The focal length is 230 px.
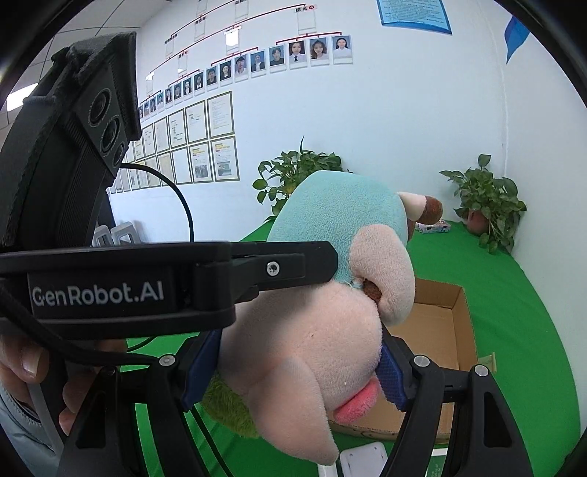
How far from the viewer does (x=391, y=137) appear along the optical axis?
3.206ft

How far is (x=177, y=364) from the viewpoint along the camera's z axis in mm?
72

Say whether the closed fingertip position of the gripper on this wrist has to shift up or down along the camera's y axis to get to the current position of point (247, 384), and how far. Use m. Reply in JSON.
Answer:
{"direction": "down", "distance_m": 0.022}

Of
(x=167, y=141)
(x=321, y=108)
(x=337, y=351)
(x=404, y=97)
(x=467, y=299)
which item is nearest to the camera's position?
(x=337, y=351)

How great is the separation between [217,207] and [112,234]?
166.9 centimetres

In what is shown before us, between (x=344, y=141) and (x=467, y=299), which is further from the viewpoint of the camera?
(x=344, y=141)

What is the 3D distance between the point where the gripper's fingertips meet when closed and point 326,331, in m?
0.04

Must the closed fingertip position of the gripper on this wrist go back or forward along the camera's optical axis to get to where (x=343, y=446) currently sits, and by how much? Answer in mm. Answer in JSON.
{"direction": "forward", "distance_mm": 129}

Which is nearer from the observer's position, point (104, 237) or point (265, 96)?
point (265, 96)

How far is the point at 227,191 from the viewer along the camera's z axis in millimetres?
1559

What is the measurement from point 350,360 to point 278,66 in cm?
145.6

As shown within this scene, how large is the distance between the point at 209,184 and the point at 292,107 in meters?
0.87

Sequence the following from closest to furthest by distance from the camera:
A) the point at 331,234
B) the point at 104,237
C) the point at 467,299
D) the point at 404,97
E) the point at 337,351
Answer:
the point at 337,351
the point at 331,234
the point at 467,299
the point at 404,97
the point at 104,237

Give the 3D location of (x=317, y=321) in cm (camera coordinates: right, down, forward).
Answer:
(1.0, 2.8, 9.2)

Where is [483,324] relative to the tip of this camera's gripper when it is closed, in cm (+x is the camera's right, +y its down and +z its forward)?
(49.7, 14.8, 29.0)

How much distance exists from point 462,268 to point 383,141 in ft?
2.45

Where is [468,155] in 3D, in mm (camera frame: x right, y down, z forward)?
(904, -515, 827)

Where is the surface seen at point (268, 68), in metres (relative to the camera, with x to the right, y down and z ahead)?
(-0.152, -1.106, 1.003)

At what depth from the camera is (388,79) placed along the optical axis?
32.10 inches

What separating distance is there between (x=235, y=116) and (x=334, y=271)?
151.3 cm

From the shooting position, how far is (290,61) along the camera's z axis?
3.094ft

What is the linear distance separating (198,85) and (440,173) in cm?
167.9

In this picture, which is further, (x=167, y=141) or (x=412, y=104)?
(x=167, y=141)

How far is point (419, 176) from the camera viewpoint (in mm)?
1015

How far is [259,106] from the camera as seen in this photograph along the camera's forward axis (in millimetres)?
1156

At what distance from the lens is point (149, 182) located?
1887mm

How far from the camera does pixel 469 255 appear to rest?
2.301 feet
